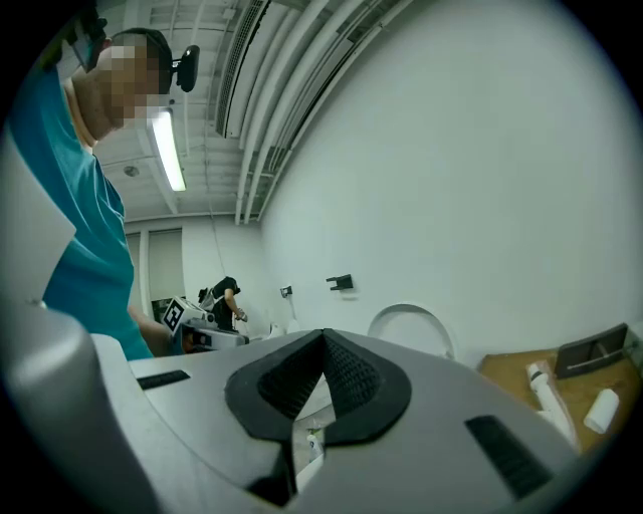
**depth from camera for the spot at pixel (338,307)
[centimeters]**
Roughly 114.4 cm from the viewpoint.

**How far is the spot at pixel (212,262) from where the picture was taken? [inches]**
The camera is 94.7 in from the spot at pixel (212,262).

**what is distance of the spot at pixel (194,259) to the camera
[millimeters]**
Somewhere near 2256 mm.

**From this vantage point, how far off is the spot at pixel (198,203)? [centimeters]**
Estimated at 227.5 cm.

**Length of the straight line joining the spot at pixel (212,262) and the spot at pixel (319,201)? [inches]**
Roughly 93.8 in.

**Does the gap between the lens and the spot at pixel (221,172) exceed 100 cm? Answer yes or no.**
Yes

